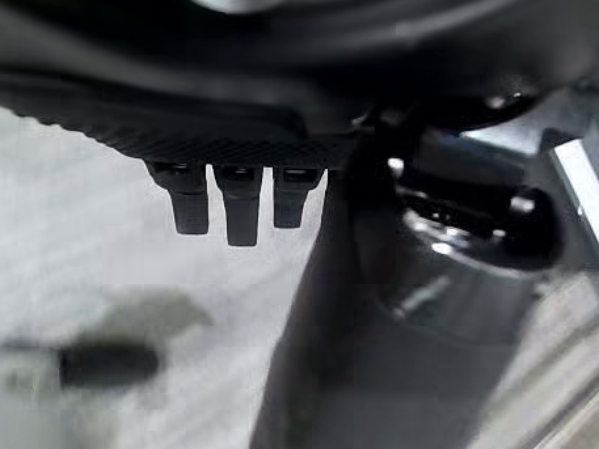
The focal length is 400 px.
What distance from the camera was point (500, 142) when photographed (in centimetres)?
5.7

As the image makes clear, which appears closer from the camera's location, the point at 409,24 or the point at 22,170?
the point at 409,24

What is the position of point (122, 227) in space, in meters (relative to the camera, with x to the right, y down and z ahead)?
(-0.253, 0.004, 0.565)

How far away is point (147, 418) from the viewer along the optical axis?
0.545m

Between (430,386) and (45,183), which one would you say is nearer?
(430,386)

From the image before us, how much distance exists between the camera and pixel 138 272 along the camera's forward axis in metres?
0.564

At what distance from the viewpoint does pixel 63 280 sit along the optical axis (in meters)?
0.532

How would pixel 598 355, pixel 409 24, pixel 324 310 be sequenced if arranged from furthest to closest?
pixel 598 355
pixel 324 310
pixel 409 24

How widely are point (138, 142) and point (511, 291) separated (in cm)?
7.0

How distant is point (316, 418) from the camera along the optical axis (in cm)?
7.5

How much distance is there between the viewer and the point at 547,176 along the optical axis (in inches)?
26.31

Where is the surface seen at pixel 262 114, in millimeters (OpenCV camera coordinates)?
(-6, -17, 61)

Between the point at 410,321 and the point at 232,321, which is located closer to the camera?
the point at 410,321

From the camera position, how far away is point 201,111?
0.207ft

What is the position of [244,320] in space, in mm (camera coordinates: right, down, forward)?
(-85, 148, 607)

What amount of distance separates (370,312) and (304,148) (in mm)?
30

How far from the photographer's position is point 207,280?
0.595 meters

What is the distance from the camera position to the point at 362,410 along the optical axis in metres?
0.072

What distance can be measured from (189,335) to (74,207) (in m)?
0.242

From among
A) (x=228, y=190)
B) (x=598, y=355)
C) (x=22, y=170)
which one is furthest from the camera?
(x=598, y=355)

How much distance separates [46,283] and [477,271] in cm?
59.8

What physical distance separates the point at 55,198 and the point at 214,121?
574 mm

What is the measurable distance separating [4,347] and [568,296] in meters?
0.977
